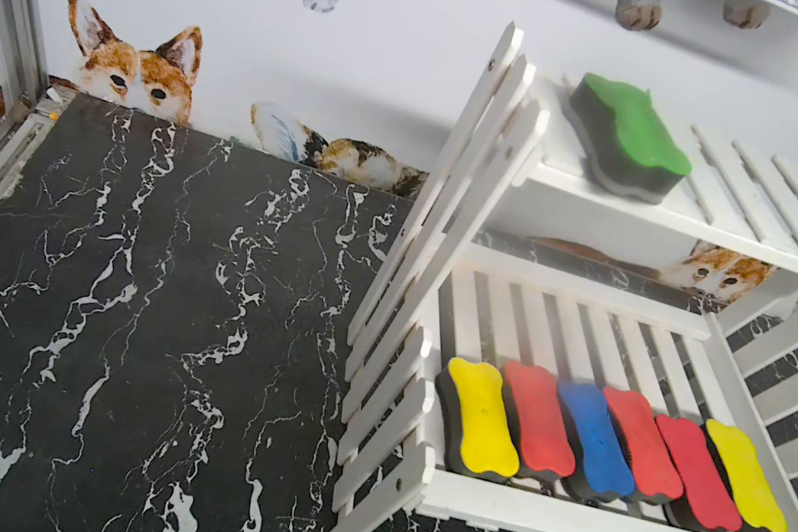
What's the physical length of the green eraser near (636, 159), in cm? 7.1
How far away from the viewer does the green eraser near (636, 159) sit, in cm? 22.7
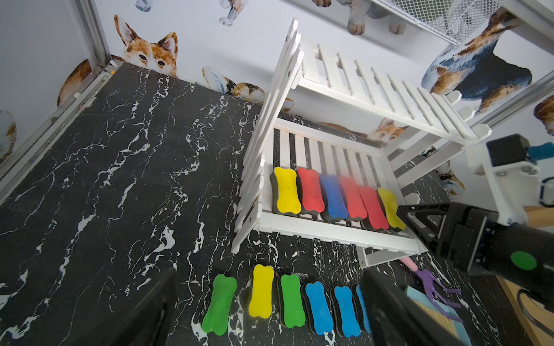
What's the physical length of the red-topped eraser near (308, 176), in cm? 7.0
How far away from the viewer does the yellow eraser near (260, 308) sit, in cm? 31.2
